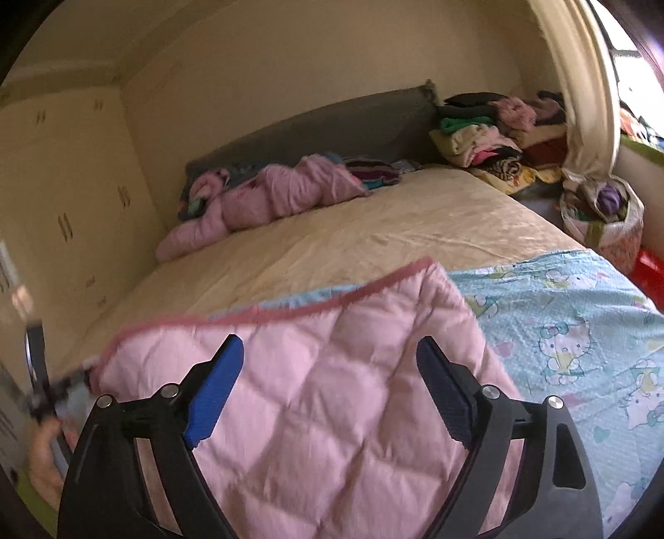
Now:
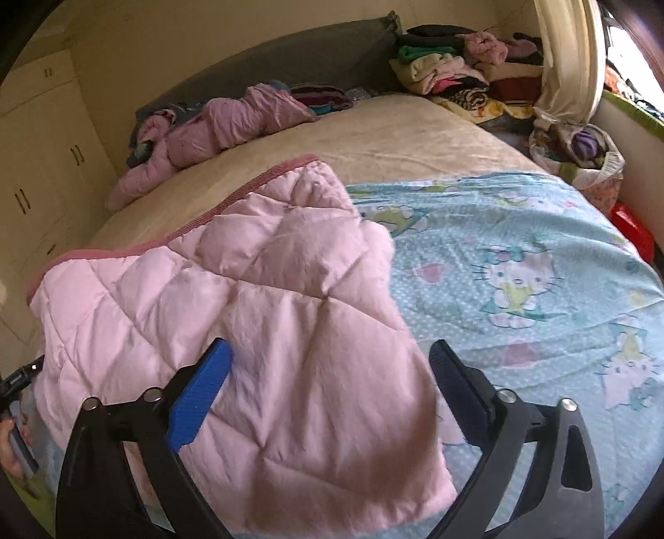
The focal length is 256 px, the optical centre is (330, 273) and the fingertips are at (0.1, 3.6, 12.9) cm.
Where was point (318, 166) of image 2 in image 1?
[435, 269]
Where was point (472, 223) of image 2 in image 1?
[530, 306]
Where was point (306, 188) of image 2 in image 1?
[432, 292]
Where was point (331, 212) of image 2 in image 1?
[458, 315]
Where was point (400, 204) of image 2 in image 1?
[473, 292]
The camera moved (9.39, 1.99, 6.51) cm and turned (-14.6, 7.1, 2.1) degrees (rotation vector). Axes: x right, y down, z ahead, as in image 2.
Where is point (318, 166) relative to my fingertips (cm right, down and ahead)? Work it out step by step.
Match in image 1: (435, 269)
Lens distortion: too large to triangulate
Estimated depth ≈ 19.9 cm
Right of the camera ≈ -1.0 cm
Down from the camera ≈ -8.8 cm
Offset = (right, down, depth) − fingertips = (-1.0, -8.8, 19.9) − (0.1, 3.6, 12.9) = (-1.1, -12.4, 7.0) cm
Is that point where the fingertips would close? no
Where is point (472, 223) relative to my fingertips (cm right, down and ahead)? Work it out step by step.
Match in image 1: (530, 306)
Lens distortion: too large to triangulate
Estimated depth ≈ 27.8 cm
Right of the camera ≈ 17.5 cm
Down from the camera ≈ -6.2 cm
Offset = (right, down, depth) − fingertips = (17.5, -6.2, 27.8) − (0.1, 3.6, 12.9) = (17.4, -9.8, 14.9) cm
Is that point where the fingertips would close? no
